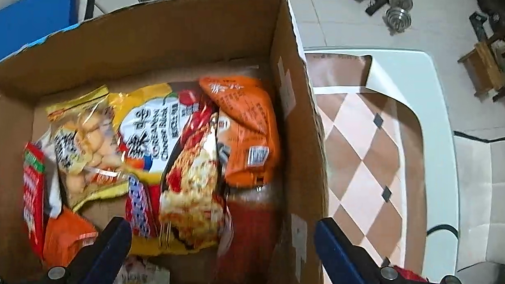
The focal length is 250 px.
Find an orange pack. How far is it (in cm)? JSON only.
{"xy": [247, 130], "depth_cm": 20.6}
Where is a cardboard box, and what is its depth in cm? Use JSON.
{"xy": [222, 32], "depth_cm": 21.4}
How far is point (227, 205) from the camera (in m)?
0.22
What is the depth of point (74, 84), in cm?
26.9
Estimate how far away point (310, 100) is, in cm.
14.7
